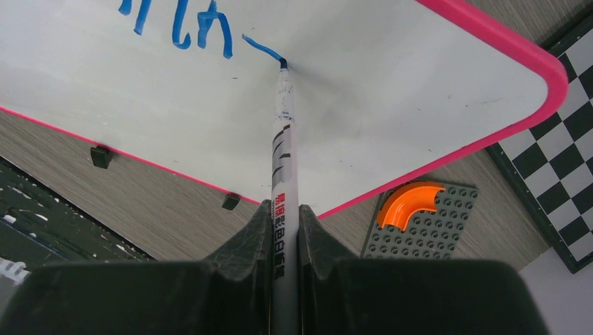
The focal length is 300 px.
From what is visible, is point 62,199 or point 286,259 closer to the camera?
point 286,259

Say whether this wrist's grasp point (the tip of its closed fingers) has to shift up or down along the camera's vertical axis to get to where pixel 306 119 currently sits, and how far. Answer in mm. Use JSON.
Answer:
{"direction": "up", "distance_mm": 48}

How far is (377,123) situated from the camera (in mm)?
165

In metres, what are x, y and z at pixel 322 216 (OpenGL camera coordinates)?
(0.031, -0.048, -0.323)

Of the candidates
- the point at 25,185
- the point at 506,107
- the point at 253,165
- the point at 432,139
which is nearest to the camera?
the point at 506,107

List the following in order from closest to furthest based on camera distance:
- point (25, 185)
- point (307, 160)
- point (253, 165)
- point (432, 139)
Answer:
point (432, 139)
point (307, 160)
point (253, 165)
point (25, 185)

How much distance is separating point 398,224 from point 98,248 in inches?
14.54

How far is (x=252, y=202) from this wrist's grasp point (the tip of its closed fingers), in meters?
0.20

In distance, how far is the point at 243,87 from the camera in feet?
0.55

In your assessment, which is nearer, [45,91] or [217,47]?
[217,47]

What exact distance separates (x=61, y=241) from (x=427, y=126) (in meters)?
0.42

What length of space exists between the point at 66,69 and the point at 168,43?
0.10 meters

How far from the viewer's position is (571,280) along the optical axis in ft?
1.42

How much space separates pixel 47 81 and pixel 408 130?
0.814 feet

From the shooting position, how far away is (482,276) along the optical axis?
3.4cm

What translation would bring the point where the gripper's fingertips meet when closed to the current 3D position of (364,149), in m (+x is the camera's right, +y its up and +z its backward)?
(0.048, 0.032, -0.040)

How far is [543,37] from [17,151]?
59.3cm

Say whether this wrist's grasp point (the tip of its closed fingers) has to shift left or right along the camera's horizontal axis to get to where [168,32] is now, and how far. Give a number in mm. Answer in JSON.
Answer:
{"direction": "left", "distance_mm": 57}

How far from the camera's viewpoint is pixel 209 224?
0.37m

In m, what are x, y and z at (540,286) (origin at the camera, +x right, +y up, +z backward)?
(0.370, -0.173, -0.448)

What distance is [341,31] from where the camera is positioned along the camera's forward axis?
12.0 centimetres

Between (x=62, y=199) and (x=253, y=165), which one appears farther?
(x=62, y=199)

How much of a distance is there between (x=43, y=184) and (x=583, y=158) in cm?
64.5

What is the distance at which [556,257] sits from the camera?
1.474ft

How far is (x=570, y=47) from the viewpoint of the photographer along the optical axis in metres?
0.33

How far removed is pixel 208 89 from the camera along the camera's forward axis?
6.98 inches

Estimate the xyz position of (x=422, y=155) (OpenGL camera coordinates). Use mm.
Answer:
(77, 9, -179)
